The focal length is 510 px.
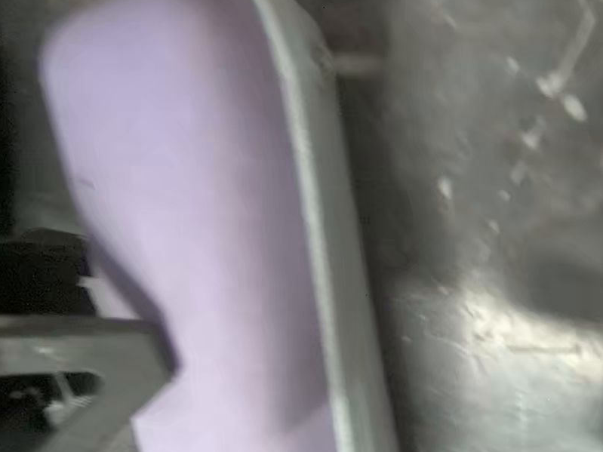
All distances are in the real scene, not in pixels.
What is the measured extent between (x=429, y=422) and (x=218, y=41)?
105mm

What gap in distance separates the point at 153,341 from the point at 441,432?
8.0cm

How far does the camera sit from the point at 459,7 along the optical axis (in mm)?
103

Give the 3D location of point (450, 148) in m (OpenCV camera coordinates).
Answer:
(0.034, -0.016, 0.113)

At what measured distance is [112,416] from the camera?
0.447 feet

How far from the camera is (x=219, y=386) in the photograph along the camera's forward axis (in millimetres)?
127

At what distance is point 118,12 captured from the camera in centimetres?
12.0

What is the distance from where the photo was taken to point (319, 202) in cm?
11.4

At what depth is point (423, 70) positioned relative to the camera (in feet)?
0.371

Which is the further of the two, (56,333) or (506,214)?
(56,333)

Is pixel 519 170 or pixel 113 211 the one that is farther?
pixel 113 211

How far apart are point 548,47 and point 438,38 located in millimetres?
24

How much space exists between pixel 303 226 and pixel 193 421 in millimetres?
61

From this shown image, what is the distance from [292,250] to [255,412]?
38mm

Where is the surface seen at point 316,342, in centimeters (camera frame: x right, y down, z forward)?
(0.4, 2.6, 11.9)

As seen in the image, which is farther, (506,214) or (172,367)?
(172,367)

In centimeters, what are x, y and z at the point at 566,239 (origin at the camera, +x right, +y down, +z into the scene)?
(5.5, 0.3, 9.7)

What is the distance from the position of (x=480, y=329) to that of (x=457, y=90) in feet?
0.173

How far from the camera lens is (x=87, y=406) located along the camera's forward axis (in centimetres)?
13.5

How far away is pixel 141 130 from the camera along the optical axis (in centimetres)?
12.1

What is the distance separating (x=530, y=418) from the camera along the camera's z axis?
113mm
